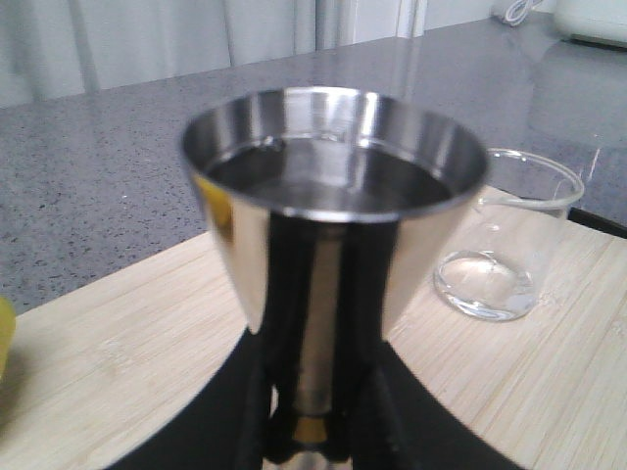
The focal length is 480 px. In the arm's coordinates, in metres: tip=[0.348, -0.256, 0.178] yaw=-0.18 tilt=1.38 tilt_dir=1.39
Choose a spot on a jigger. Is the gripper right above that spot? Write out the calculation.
Jigger: pixel (334, 190)
Spot straight below the gripper: (312, 352)
Gap right in the image ≈ 0.002 m
Gap up in the image ≈ -0.001 m
Image right, in the arm's axes = (cos(yaw), sin(yaw)) = (cos(-0.18), sin(-0.18)) = (0.984, -0.179)
Image up, in the arm's axes = (-sin(yaw), cos(yaw)) = (0.179, 0.984)
Move = gap right * image right + gap up * image up = 0.002 * (0.984, -0.179) + (-0.001) * (0.179, 0.984) = (0.002, -0.001) m
Target = tip + move = (0.348, -0.256) + (0.002, -0.001) = (0.350, -0.257) m
Distance to move = sqrt(0.002^2 + (-0.001)^2) = 0.002 m
Lined up (within 0.02 m)? 0.002 < 0.02, so yes
